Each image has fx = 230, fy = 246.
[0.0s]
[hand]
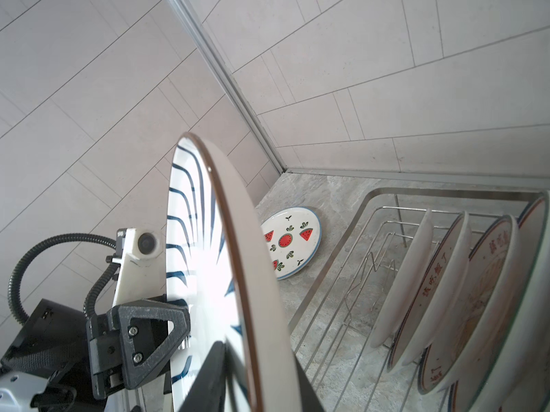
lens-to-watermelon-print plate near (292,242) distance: 56 cm
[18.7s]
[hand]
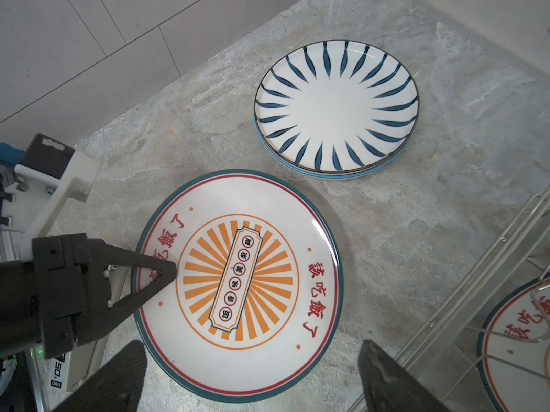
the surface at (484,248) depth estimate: 28 cm
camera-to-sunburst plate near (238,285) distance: 24 cm
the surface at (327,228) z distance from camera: 25 cm
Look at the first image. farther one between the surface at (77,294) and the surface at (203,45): the surface at (203,45)
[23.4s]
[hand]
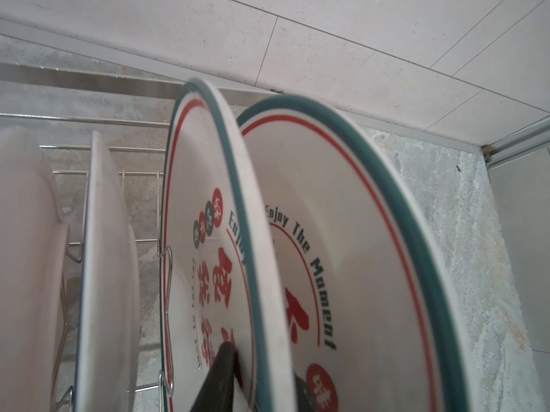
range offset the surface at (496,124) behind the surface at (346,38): 15 cm
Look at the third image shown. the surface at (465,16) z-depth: 29 cm
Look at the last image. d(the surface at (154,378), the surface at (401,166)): 40 cm
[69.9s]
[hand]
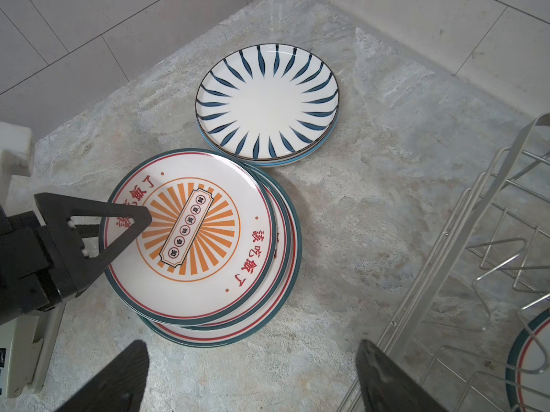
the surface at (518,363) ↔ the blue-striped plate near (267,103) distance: 37 cm
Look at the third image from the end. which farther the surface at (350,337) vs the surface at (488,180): the surface at (488,180)
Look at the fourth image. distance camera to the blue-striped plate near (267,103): 35 cm
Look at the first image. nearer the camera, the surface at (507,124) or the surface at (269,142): the surface at (507,124)
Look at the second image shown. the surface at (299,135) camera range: 31 cm
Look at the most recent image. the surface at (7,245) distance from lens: 12 cm
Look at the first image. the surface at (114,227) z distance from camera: 58 cm
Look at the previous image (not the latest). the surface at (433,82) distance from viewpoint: 37 cm
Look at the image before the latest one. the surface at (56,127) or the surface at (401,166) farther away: the surface at (401,166)
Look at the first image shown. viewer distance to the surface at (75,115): 51 cm
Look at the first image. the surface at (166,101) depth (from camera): 62 cm
